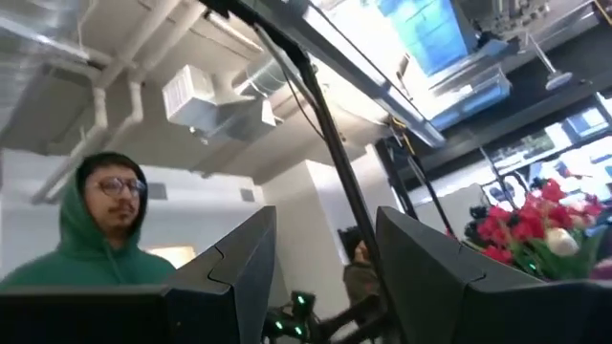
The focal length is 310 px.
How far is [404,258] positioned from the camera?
84mm

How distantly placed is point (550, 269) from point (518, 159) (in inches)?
138.70

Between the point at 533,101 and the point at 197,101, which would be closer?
the point at 197,101

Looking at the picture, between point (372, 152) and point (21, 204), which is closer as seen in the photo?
point (21, 204)

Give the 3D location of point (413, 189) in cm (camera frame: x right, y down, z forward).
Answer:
(139.1, 26.2, 397.9)

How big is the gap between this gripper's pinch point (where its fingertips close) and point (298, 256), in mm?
4444

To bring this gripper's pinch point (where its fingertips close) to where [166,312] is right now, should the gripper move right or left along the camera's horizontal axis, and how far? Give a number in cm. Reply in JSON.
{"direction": "left", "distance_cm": 2.6}

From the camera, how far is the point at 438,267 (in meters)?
0.067

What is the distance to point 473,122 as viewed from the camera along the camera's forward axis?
3.783 metres

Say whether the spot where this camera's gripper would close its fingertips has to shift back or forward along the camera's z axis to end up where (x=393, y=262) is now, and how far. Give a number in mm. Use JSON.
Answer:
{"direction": "back", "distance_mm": 19}

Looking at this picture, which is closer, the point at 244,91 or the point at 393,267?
the point at 393,267

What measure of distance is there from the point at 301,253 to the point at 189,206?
5.466 ft

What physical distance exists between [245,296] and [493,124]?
429.0 cm

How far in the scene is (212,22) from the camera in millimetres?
2117

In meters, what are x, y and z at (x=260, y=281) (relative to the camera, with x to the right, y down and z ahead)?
(-0.011, 0.028, 0.078)

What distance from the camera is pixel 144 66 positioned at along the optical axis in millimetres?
2187

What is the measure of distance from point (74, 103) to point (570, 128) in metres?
4.740

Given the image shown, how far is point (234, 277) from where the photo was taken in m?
0.060

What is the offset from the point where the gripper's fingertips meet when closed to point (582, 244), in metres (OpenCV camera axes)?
(0.590, 0.144, 0.555)

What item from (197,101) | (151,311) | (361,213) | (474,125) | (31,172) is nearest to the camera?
(151,311)

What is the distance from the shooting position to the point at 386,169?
4010 mm

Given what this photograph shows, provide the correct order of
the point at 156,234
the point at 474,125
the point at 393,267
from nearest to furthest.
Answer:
the point at 393,267 → the point at 156,234 → the point at 474,125

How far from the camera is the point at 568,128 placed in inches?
132.47

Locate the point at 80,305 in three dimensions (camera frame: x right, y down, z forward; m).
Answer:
(-0.024, 0.015, 0.033)

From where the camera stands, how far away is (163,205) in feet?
11.151

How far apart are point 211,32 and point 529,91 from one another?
346.6 centimetres

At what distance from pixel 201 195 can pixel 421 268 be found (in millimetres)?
3963
